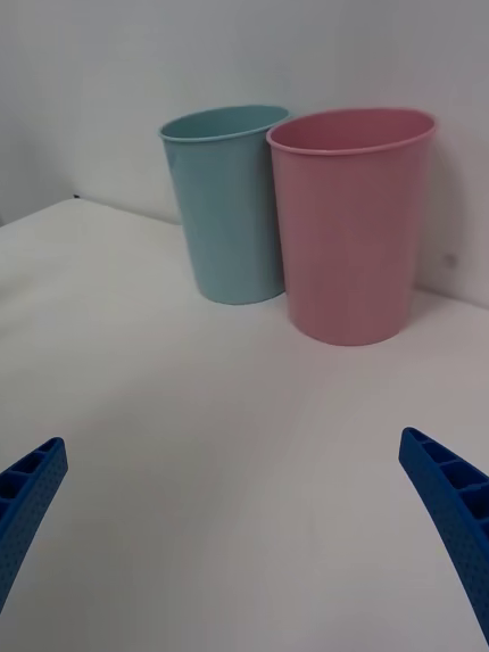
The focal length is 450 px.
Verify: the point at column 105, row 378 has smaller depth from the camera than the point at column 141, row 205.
yes
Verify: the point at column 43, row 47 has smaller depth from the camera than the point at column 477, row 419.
no
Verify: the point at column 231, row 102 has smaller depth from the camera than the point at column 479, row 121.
no
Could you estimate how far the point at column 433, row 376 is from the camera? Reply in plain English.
46.6 centimetres or so.
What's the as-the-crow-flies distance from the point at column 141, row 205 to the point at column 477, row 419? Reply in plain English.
Around 74.1 centimetres, point to point.
